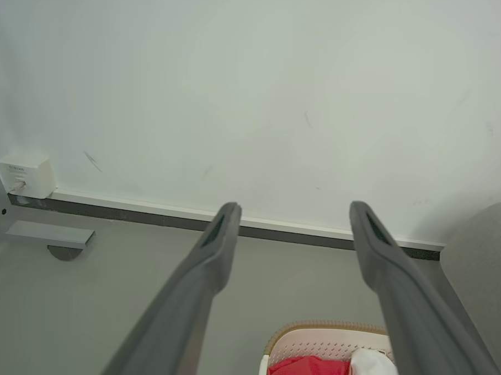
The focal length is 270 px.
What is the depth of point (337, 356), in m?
0.480
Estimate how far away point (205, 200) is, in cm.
70.7
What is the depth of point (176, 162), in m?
0.641
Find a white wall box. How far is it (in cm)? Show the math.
Position in the image: (26, 175)
Endpoints: (25, 153), (27, 197)
Span in the image = √((27 - 25)² + (197 - 153)²) = 44 px
Real span ≈ 10.4 cm
Depth = focal length · real span / span in the image = 270 · 10.4 / 44 = 63.8 cm
